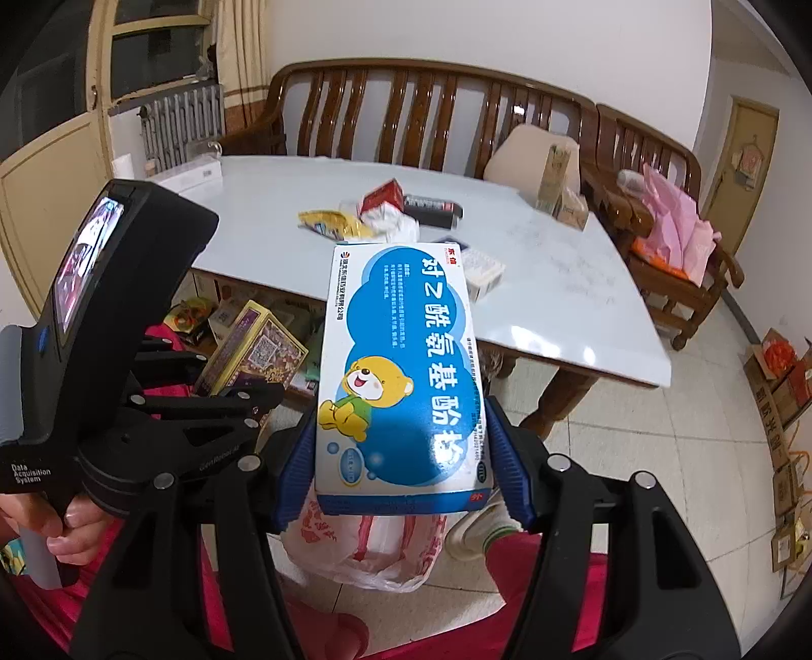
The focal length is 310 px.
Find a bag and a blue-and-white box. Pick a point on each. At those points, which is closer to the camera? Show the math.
Bag: at (384, 553), depth ≈ 49.8 cm
Blue-and-white box: at (401, 440), depth ≈ 9.7 cm
Comparison: 9.7 < 49.8
Closer to the camera: blue-and-white box
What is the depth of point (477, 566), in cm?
50.2
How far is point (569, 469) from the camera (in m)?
0.07
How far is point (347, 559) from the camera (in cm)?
39.4
